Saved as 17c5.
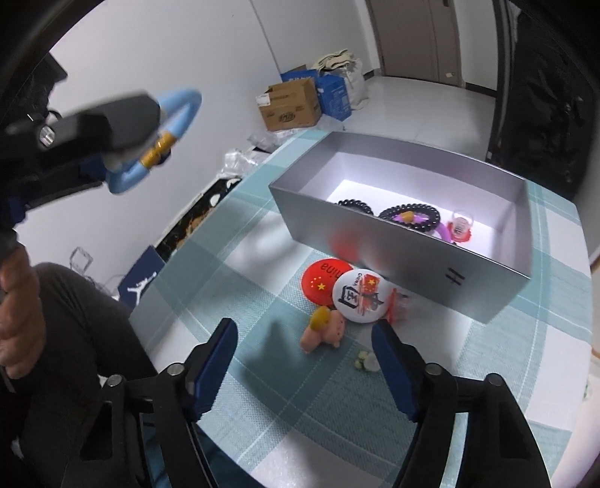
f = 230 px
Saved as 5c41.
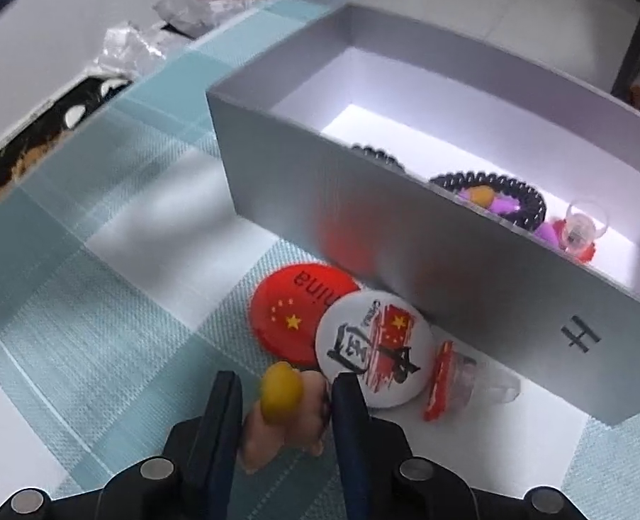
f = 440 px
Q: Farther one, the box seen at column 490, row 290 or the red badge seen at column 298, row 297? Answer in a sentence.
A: As for the box seen at column 490, row 290 and the red badge seen at column 298, row 297, the farther away is the red badge.
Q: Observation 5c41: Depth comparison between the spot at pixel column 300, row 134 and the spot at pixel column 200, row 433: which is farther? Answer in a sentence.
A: From the camera's viewpoint, the farther of the spot at pixel column 300, row 134 and the spot at pixel column 200, row 433 is the spot at pixel column 300, row 134.
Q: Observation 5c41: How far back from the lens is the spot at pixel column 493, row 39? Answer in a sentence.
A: From where the picture was taken, the spot at pixel column 493, row 39 is about 1086 millimetres away.
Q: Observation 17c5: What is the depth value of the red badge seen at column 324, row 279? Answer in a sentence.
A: The z-distance from the camera to the red badge seen at column 324, row 279 is 173 millimetres.
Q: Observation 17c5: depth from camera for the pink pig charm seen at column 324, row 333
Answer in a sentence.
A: The camera is separated from the pink pig charm seen at column 324, row 333 by 141 millimetres.
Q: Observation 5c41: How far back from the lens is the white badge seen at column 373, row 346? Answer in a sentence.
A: From where the picture was taken, the white badge seen at column 373, row 346 is about 143 millimetres away.
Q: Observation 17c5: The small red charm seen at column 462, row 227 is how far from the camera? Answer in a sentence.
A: The z-distance from the camera to the small red charm seen at column 462, row 227 is 156 millimetres.
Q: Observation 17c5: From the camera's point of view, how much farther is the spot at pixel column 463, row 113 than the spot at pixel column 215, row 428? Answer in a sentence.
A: The range offset of the spot at pixel column 463, row 113 beyond the spot at pixel column 215, row 428 is 925 millimetres.
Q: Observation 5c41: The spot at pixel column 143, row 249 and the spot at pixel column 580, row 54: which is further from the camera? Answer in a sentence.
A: When the spot at pixel column 143, row 249 and the spot at pixel column 580, row 54 are compared by camera distance, the farther is the spot at pixel column 580, row 54.
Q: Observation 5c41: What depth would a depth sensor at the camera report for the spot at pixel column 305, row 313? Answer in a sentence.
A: The camera sees the spot at pixel column 305, row 313 at a depth of 152 millimetres.
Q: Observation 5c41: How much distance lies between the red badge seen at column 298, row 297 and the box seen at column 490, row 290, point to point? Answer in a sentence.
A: The distance of the red badge seen at column 298, row 297 from the box seen at column 490, row 290 is about 67 millimetres.
